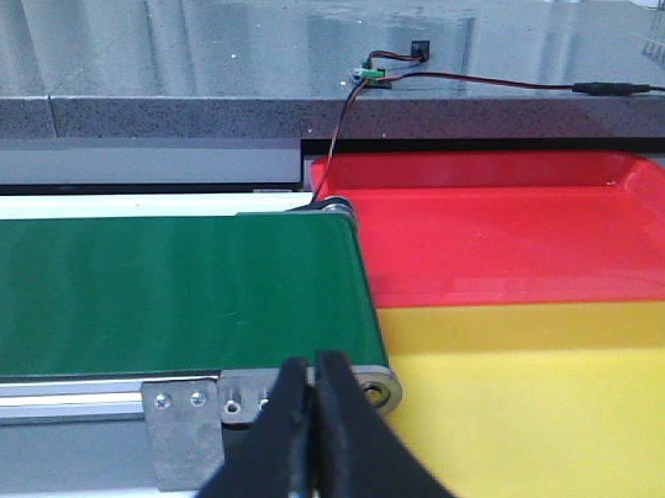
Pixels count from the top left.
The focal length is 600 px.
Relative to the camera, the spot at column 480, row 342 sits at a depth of 0.379 meters.
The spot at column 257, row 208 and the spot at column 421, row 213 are 0.149 meters apart.
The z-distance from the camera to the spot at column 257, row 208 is 0.553 meters.
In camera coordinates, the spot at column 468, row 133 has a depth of 0.551 meters.
